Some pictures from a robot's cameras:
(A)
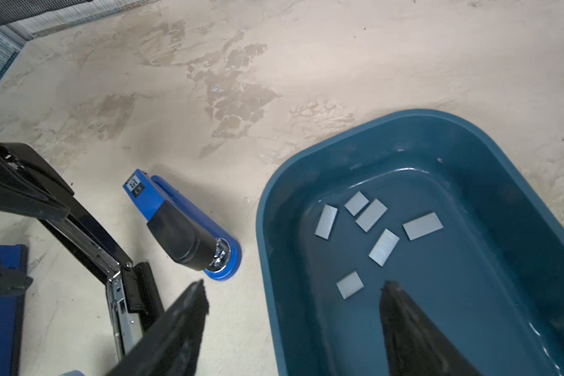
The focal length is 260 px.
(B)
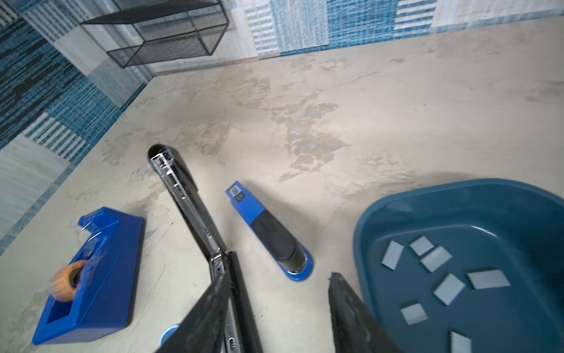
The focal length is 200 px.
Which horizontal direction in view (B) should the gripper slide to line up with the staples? Right
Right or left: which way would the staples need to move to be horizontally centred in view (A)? Left
